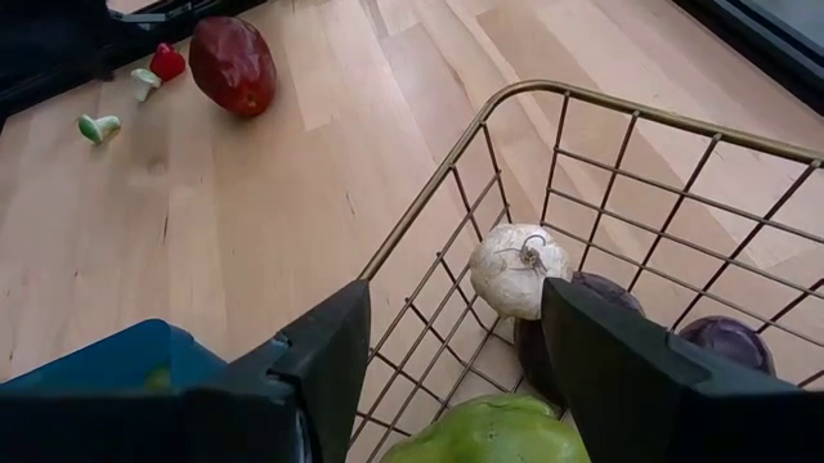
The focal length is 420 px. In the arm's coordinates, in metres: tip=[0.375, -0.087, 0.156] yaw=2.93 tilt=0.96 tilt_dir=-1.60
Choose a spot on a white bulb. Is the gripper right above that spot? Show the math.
White bulb: pixel (522, 272)
Spot straight below the gripper: (487, 389)
Gap right in the image ≈ 0.020 m
Gap up in the image ≈ 0.029 m
Image right, in the arm's axes = (cos(yaw), sin(yaw)) = (cos(2.93), sin(2.93)) = (-0.978, 0.210)
Image up, in the arm's axes = (-sin(yaw), cos(yaw)) = (-0.210, -0.978)
Move = gap right · image right + gap up · image up = 0.020 · (-0.978, 0.210) + 0.029 · (-0.210, -0.978) = (-0.026, -0.024) m
New position = tip + move = (0.375, -0.087) + (-0.026, -0.024) = (0.349, -0.111) m
Length of the move = √((-0.026)² + (-0.024)²) = 0.035 m
Lined up (within 0.02 m)? 0.035 ≥ 0.02, so no
